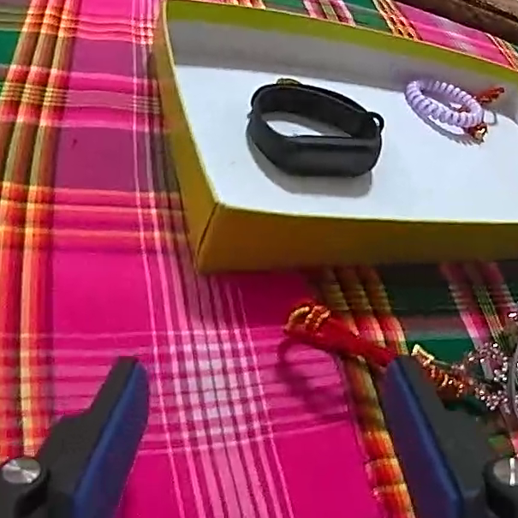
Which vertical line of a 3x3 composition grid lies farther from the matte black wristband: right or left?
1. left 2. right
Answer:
1.
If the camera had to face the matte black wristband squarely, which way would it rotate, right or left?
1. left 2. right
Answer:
2.
